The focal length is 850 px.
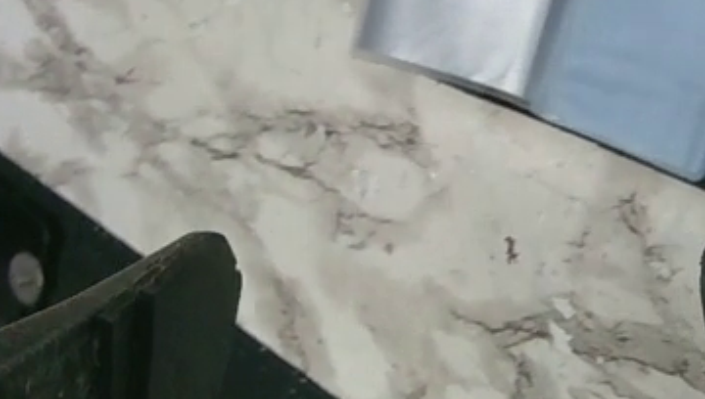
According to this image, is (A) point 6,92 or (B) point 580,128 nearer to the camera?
(B) point 580,128

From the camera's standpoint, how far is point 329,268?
0.34 metres

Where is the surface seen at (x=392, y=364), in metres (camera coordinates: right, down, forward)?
(0.017, 0.062, 0.329)

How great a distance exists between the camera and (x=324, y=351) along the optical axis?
352 millimetres

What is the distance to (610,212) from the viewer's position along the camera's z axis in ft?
0.85

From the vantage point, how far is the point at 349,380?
345 mm

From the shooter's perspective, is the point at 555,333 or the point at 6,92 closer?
the point at 555,333

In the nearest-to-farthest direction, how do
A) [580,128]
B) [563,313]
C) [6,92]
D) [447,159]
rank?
[580,128]
[563,313]
[447,159]
[6,92]

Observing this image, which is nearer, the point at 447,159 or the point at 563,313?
the point at 563,313

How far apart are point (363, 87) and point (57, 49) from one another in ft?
0.66

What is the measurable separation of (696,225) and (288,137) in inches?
6.70

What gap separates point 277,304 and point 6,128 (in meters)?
0.21

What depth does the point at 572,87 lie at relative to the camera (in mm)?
250

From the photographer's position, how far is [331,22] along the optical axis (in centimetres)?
32.7

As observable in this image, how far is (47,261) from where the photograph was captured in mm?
470

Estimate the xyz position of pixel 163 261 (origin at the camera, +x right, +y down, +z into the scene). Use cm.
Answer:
(-2.7, 0.9, 13.5)

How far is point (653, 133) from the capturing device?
0.770 ft

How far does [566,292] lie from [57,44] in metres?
0.30

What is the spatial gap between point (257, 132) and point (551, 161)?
0.14 metres

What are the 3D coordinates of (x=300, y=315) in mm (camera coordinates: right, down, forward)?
(-19, 47, 359)

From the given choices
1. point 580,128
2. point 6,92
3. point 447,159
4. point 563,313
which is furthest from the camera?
point 6,92

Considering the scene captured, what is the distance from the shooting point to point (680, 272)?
247mm
